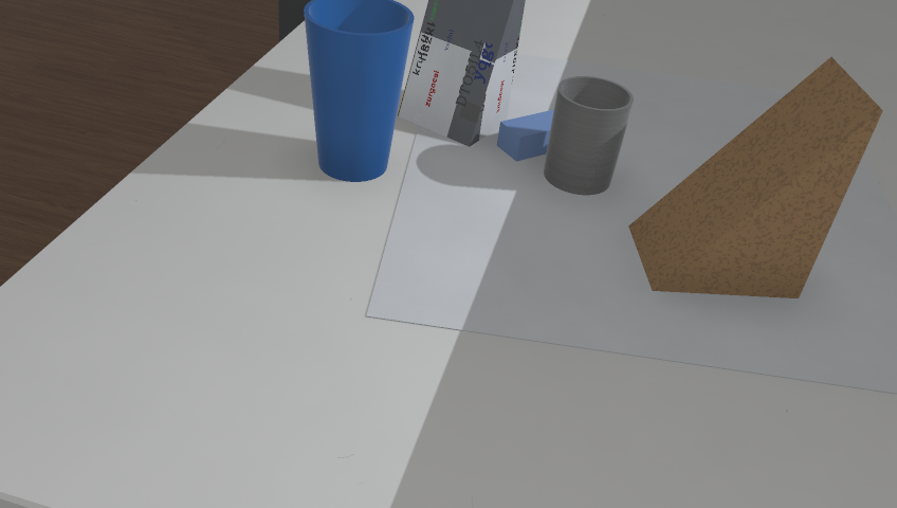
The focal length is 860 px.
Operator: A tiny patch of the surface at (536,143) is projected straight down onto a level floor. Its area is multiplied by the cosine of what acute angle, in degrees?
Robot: 90°.
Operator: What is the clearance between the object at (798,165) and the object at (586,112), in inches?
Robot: 1.6 inches.
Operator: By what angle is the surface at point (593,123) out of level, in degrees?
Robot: 90°.
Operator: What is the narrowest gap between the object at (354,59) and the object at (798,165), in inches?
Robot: 6.8 inches.
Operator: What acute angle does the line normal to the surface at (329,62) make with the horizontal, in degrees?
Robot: 5°.
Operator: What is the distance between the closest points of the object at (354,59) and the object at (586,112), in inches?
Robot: 4.2 inches.
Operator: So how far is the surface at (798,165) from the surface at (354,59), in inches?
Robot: 10.6 inches.
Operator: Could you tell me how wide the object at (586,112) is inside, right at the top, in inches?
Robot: 1.9 inches.
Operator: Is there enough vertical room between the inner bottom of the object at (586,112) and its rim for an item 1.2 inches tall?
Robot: Yes.
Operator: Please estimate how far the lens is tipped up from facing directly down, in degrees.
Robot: 53°.
